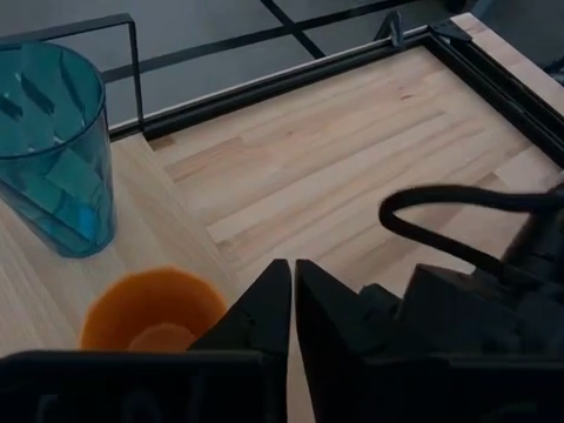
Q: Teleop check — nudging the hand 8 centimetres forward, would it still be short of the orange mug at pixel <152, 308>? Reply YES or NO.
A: YES.
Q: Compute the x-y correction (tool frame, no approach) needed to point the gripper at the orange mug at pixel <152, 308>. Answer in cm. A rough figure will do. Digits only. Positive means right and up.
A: [-9, -11]
